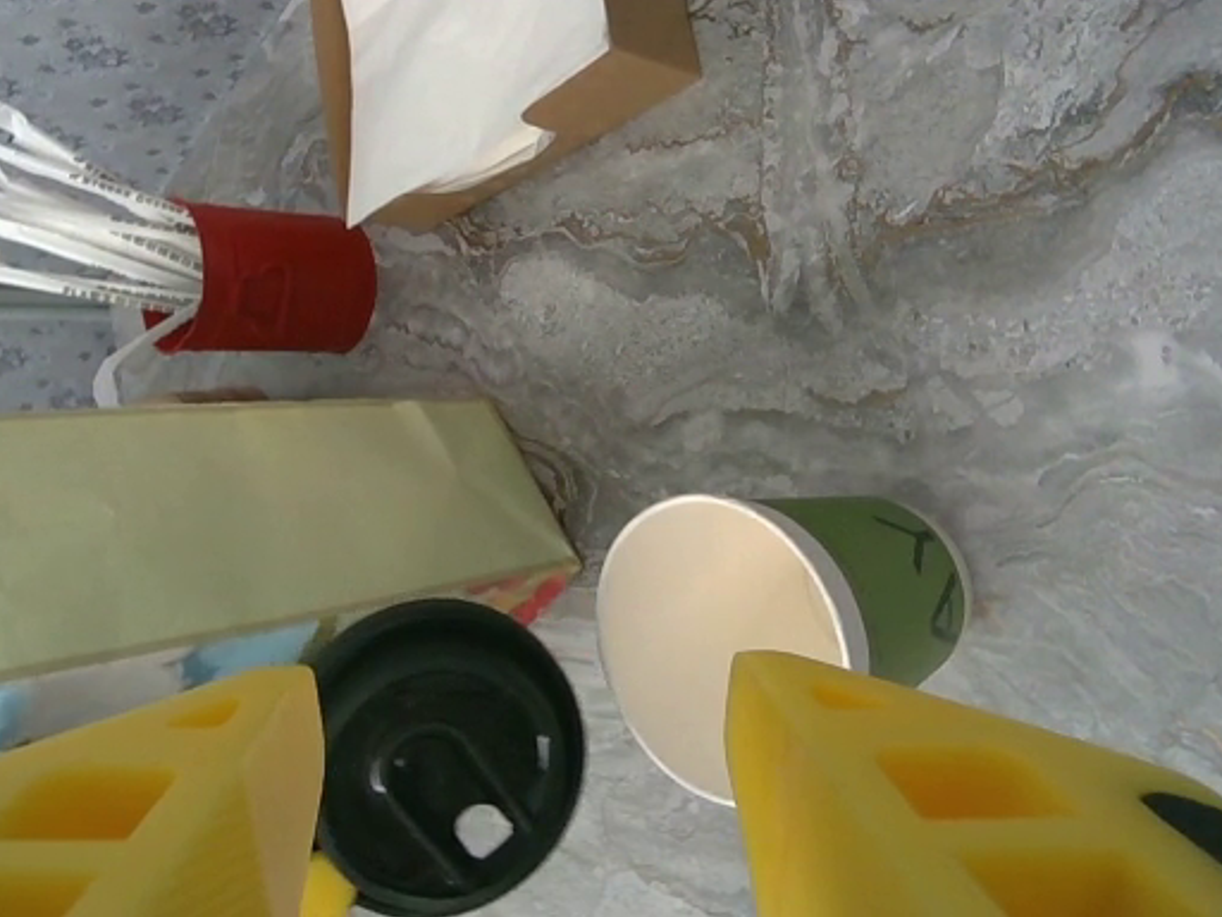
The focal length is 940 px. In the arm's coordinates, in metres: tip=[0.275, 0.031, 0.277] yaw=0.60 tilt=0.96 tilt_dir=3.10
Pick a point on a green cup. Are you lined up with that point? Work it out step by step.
Green cup: pixel (850, 583)
Where the gripper would land if lowered straight down: (1213, 502)
Error right in the picture ≈ -0.062 m
Error up in the picture ≈ -0.018 m
Picture right, in the arm's axes = (cos(yaw), sin(yaw)) = (cos(0.60), sin(0.60)) = (0.825, 0.565)
Picture up, in the arm's axes = (-sin(yaw), cos(yaw)) = (-0.565, 0.825)
Move = error right * picture right + error up * picture up = -0.062 * (0.825, 0.565) + (-0.018) * (-0.565, 0.825) = (-0.041, -0.050) m
Target = tip + move = (0.275, 0.031) + (-0.041, -0.050) = (0.234, -0.019) m
Distance to move = sqrt((-0.041)^2 + (-0.050)^2) = 0.065 m
Lined up (within 0.02 m)? 0.065 >= 0.02, so no
